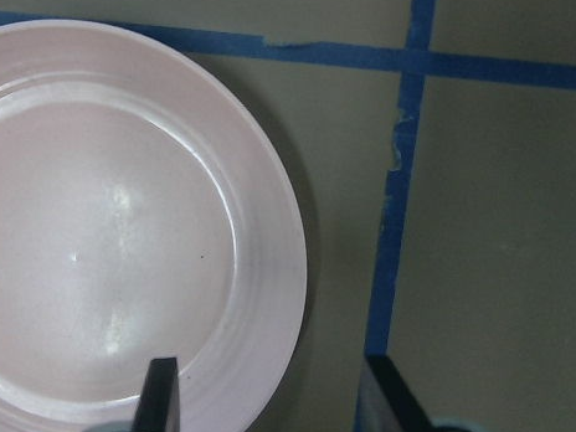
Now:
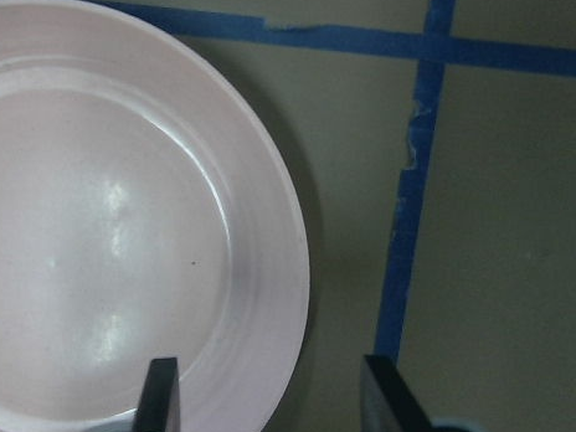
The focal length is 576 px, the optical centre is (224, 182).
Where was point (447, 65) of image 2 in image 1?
[427, 76]
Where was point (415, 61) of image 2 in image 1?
[398, 73]
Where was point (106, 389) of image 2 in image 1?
[123, 372]
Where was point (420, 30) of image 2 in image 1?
[402, 45]
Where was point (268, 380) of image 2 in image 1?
[271, 361]
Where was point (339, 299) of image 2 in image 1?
[334, 288]
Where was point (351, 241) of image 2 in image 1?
[344, 235]
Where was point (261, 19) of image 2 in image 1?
[260, 37]
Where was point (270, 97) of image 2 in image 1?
[269, 106]
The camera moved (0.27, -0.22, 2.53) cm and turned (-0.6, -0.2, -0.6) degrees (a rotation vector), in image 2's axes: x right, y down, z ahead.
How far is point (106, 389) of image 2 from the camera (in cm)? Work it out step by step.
Match in image 1: (123, 372)
Lens distortion: small
With the camera's turn undone = (123, 372) rotated by (0.6, 0.2, 0.6) degrees = (123, 364)
Shift in y = 364 - 389 = -25 px
Pixels from centre = 364 - 182 = 182 px
Depth = (focal length × move down - pixels from centre × move ahead) / shift = (576 × (-0.22) - 182 × 2.53) / (-25) = (-126.72 - 460.46) / (-25) = -587.18 / (-25) = 23.5 cm
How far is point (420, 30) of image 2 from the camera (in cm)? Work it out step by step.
Match in image 1: (402, 45)
Lens distortion: small
With the camera's turn undone = (402, 45) rotated by (0.6, 0.2, 0.6) degrees = (406, 40)
Shift in x = 406 - 420 = -14 px
Pixels from centre = 406 - 224 = 182 px
Depth = (focal length × move right - pixels from centre × move ahead) / shift = (576 × 0.27 - 182 × 2.53) / (-14) = (155.52 - 460.46) / (-14) = -304.94 / (-14) = 21.8 cm
